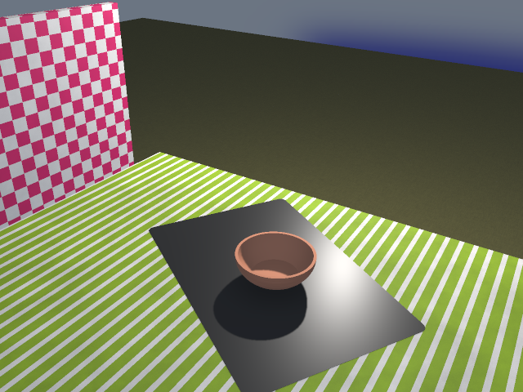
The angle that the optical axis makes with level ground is 28°.
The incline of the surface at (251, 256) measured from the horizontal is 50°.
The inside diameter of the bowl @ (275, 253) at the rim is 10.1 cm.
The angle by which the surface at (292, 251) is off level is 53°.
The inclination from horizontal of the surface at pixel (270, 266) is 0°.
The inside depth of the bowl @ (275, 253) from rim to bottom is 3.3 cm.
